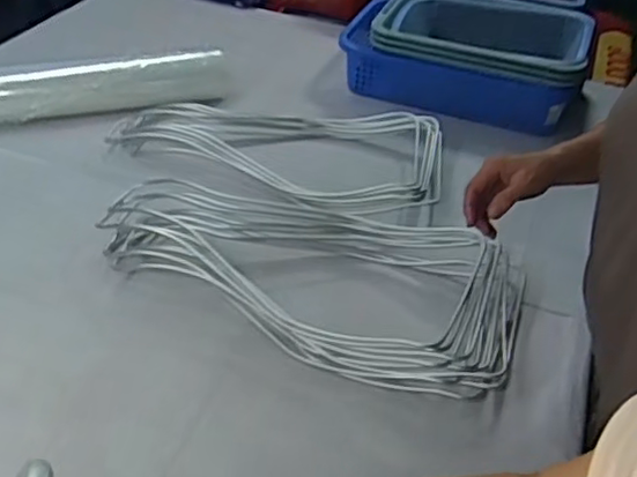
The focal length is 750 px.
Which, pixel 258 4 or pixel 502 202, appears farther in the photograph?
pixel 258 4

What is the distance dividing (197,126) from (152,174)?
0.169 metres

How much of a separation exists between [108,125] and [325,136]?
1.258 ft

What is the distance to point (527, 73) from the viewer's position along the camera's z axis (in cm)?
144.2

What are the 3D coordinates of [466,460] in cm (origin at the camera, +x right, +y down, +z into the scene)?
(16.6, 24.9, 82.8)

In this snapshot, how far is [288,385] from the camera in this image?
0.887 meters

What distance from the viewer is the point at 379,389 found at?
0.871 metres

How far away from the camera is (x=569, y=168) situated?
907 mm

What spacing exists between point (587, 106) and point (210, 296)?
3.542 feet

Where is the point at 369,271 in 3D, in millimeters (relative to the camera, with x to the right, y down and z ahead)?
(73, 48, 1076)

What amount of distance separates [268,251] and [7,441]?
1.370 feet

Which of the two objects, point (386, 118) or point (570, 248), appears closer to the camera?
point (570, 248)

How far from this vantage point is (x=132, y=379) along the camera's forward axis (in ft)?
2.888

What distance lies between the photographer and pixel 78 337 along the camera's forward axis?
918mm

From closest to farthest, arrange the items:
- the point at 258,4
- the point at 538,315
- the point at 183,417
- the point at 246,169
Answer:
the point at 183,417 → the point at 538,315 → the point at 246,169 → the point at 258,4

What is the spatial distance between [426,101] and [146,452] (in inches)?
36.77

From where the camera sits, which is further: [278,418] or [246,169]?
[246,169]

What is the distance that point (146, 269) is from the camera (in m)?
0.980

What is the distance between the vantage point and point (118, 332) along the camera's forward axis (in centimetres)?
92.5

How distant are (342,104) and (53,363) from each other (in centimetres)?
79.1

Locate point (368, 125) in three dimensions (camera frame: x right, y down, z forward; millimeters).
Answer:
(92, -210, 1396)

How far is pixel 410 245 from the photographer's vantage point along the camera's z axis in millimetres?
1085

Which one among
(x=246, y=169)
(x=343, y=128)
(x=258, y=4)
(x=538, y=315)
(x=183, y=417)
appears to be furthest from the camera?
(x=258, y=4)
